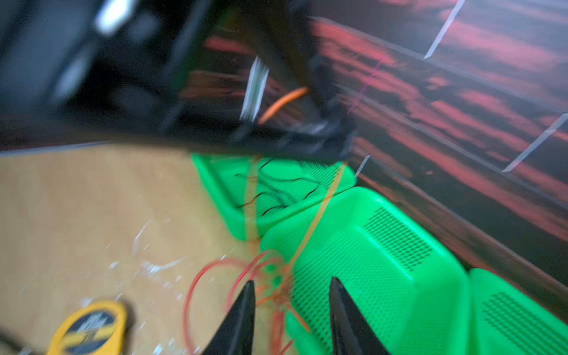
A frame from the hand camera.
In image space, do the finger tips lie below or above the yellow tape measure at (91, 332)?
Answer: above
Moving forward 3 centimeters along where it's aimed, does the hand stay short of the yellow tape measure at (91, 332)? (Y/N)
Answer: Y
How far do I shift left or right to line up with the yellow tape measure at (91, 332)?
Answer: left 21.1 centimeters
